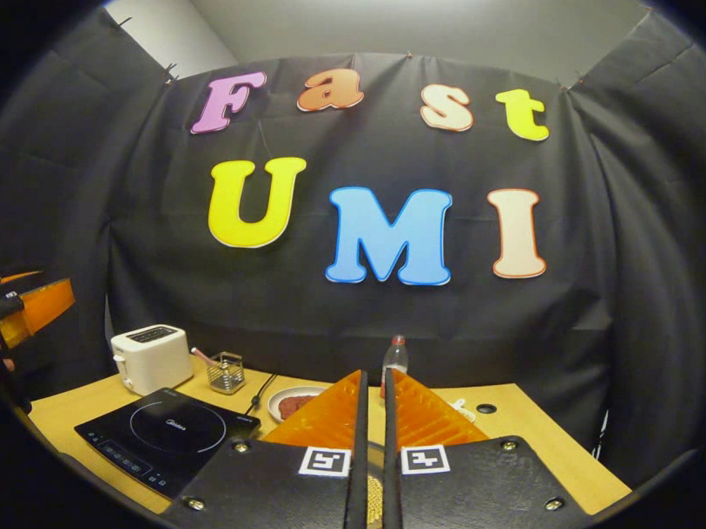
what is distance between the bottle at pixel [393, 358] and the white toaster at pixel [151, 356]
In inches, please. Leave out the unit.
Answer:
23.2
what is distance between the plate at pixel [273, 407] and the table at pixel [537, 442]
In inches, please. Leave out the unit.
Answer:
22.8
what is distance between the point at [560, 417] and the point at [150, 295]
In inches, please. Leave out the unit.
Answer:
56.6
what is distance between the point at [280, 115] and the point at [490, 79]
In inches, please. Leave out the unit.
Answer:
32.6
